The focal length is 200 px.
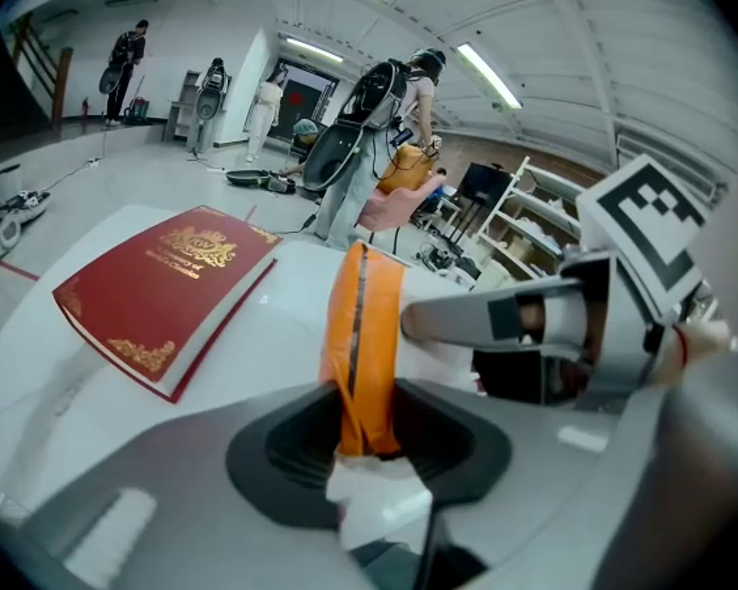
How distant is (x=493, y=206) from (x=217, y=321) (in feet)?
12.419

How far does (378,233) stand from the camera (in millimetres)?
2219

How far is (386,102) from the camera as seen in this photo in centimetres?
76.3

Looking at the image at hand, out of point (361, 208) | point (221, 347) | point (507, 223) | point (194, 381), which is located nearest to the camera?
point (194, 381)

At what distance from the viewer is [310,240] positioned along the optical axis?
1.371 m

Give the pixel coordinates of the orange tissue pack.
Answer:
[364,321]

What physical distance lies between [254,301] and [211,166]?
8.590 feet

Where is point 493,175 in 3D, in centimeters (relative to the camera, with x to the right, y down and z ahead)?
(220.6, -204.3, 277.5)

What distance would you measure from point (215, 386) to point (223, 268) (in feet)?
0.431

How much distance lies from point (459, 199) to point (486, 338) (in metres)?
4.550

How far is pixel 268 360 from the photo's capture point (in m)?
0.205

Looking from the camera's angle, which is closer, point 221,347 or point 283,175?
point 221,347

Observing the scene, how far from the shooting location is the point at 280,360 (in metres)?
0.213

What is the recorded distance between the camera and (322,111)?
166.24 inches

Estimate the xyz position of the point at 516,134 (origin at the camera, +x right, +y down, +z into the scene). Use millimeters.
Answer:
(2899, -3053, 2595)

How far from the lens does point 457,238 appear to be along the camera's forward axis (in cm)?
360.3

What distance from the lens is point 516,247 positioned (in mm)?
2294

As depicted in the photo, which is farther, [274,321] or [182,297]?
[274,321]
